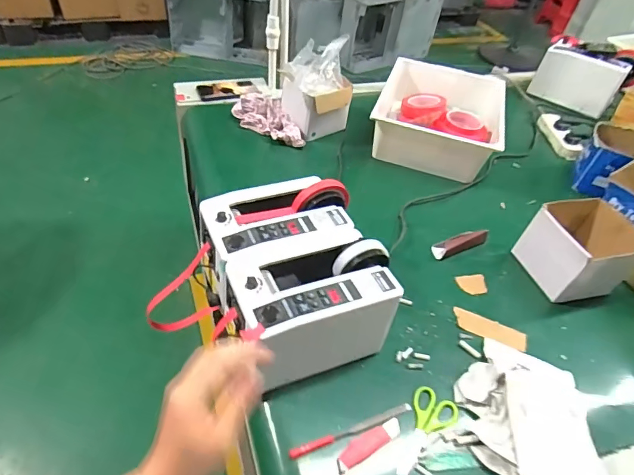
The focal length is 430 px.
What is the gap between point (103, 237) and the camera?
1.752 m

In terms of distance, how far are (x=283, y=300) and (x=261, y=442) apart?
8.15 inches

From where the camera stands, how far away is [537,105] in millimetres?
1292

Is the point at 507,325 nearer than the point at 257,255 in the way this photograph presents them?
No

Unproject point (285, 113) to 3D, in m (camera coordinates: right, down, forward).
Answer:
(-0.080, -0.312, 1.085)

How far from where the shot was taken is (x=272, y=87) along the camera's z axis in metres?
1.227

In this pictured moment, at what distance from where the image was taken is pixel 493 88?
1.158 m

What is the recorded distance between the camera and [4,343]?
136.9 centimetres

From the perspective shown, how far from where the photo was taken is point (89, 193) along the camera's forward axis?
2.013m

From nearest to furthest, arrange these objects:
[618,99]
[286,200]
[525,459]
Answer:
[525,459]
[286,200]
[618,99]

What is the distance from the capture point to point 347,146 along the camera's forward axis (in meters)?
1.071

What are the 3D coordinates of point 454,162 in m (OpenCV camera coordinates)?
(0.303, -0.166, 0.994)

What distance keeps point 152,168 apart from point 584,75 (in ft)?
6.065

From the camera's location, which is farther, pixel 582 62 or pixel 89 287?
pixel 89 287

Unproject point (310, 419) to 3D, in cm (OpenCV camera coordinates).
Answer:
(-1.1, 25.8, 61.7)

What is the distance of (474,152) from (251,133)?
1.693 ft

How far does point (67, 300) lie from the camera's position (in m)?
1.504

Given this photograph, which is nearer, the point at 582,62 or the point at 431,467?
the point at 431,467

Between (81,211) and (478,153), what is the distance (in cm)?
172.9

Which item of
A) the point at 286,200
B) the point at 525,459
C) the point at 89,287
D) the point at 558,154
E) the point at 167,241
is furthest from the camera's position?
the point at 167,241

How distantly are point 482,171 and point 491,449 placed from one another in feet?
2.138

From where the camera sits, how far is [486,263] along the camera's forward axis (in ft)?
2.781

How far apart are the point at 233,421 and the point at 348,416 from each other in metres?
0.356
